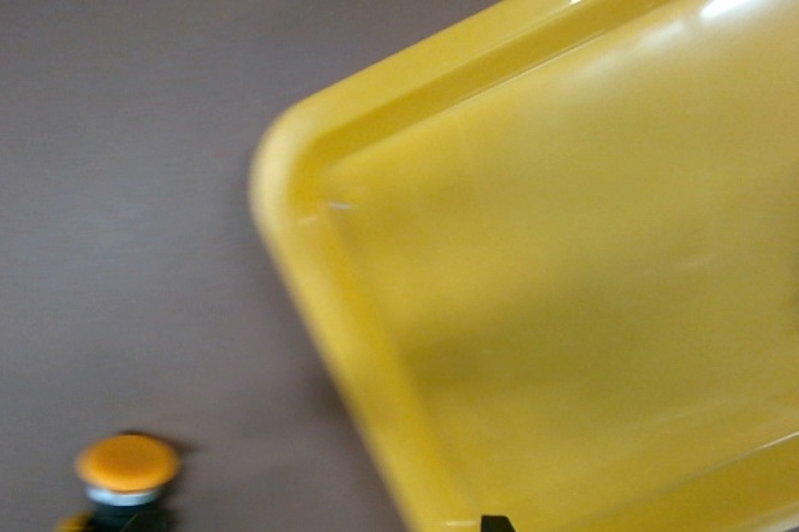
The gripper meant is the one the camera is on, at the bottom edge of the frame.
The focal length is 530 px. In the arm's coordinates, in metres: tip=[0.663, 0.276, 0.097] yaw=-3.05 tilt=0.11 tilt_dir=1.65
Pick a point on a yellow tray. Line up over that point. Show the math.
Yellow tray: pixel (530, 223)
Going straight down, the gripper lands at: (339, 409)
Error right in the picture: about 0.087 m
Error up in the picture: about 0.087 m
Picture right, in the arm's axes = (cos(yaw), sin(yaw)) = (cos(-3.05), sin(-3.05)) = (-0.996, -0.091)
Picture up, in the arm's axes = (-sin(yaw), cos(yaw)) = (0.091, -0.996)
Move = error right * picture right + error up * picture up = 0.087 * (-0.996, -0.091) + 0.087 * (0.091, -0.996) = (-0.079, -0.095) m
New position = tip + move = (0.663, 0.276) + (-0.079, -0.095) = (0.584, 0.181) m
Distance to move = sqrt((-0.079)^2 + (-0.095)^2) = 0.124 m
Already lined up (within 0.02 m)? 0.124 >= 0.02, so no
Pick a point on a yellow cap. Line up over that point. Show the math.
Yellow cap: pixel (127, 463)
Going straight down, the gripper lands at: (339, 409)
Error right in the picture: about -0.096 m
Error up in the picture: about -0.016 m
Picture right, in the arm's axes = (cos(yaw), sin(yaw)) = (cos(-3.05), sin(-3.05)) = (-0.996, -0.091)
Picture up, in the arm's axes = (-sin(yaw), cos(yaw)) = (0.091, -0.996)
Move = error right * picture right + error up * picture up = -0.096 * (-0.996, -0.091) + (-0.016) * (0.091, -0.996) = (0.094, 0.025) m
New position = tip + move = (0.663, 0.276) + (0.094, 0.025) = (0.757, 0.301) m
Distance to move = sqrt(0.094^2 + 0.025^2) = 0.097 m
Already lined up (within 0.02 m)? 0.097 >= 0.02, so no
